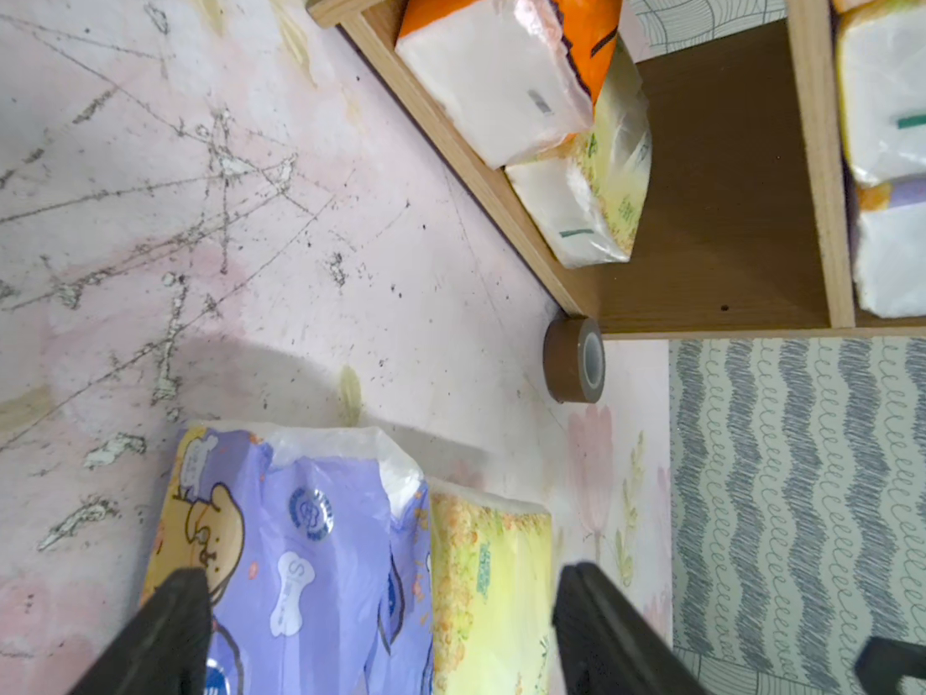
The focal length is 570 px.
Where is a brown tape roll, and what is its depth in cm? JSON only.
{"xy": [574, 358], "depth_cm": 39.0}
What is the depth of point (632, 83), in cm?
35.5
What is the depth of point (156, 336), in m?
0.180
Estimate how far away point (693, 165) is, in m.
0.443
